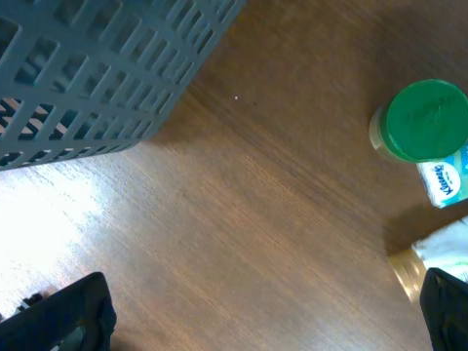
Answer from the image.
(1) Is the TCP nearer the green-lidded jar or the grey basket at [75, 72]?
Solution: the grey basket
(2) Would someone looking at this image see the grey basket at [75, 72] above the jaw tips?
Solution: yes
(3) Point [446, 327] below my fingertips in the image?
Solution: yes
